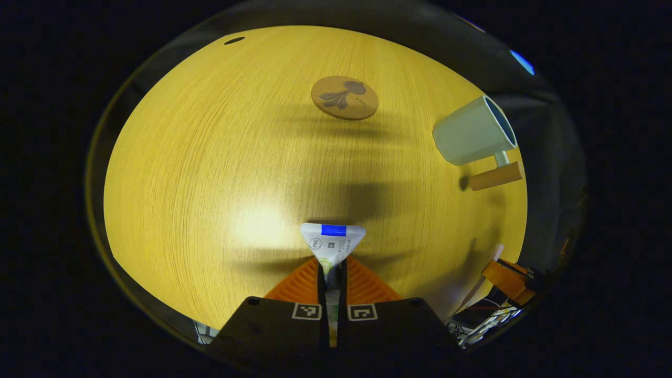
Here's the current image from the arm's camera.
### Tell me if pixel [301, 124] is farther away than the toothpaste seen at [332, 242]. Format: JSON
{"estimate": true}

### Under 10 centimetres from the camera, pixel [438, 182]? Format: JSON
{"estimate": false}

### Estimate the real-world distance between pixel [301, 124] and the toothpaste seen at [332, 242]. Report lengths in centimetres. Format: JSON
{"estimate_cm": 13.0}

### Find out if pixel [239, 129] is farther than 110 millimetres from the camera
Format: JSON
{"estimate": true}

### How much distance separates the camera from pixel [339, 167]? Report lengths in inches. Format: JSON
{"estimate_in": 6.2}

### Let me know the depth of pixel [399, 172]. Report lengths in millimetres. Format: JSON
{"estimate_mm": 171}

